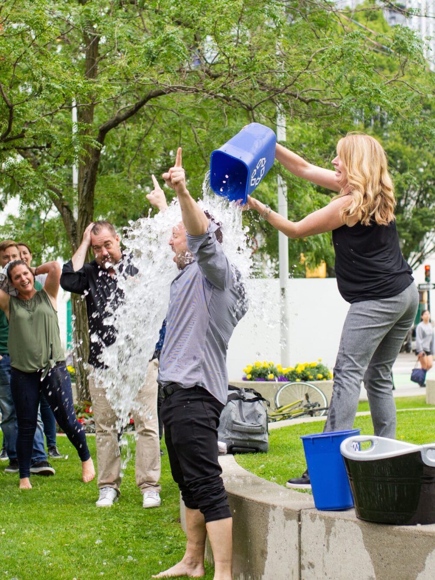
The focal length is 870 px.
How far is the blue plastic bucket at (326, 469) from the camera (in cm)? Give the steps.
Edges: (331, 431), (331, 510)
Real size ≈ 35.7 cm
Size in pixels = 510 - 431 = 79 px
Depth = focal length × real size / size in pixels = 870 × 35.7 / 79 = 393.2 cm
